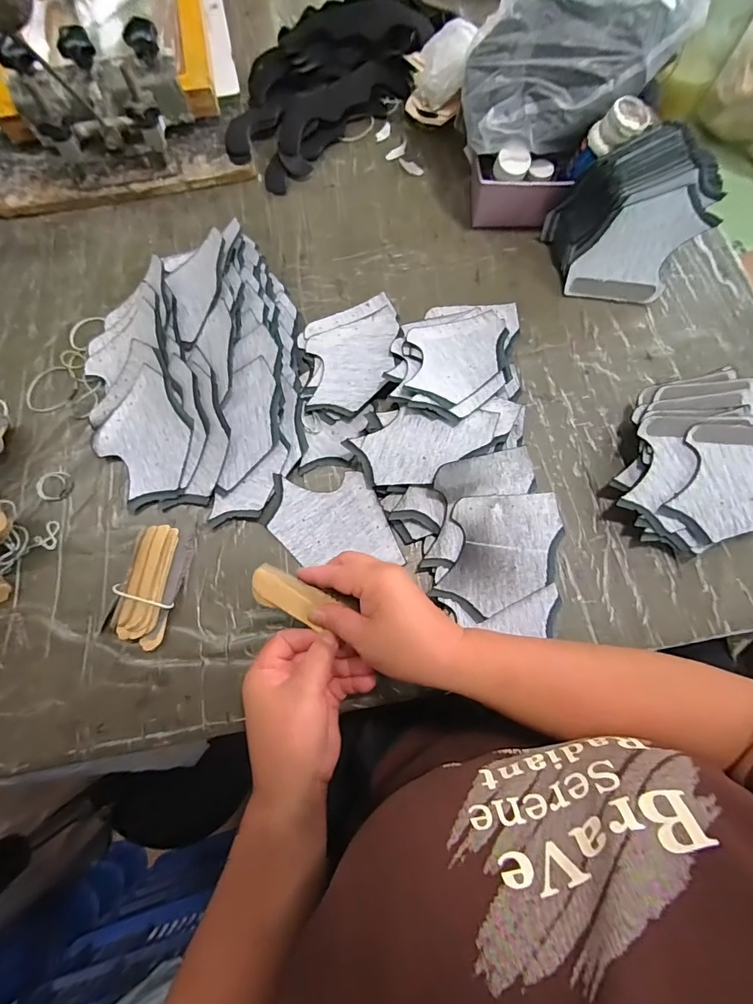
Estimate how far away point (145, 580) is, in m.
0.388
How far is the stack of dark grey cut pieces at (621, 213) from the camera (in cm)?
46.3
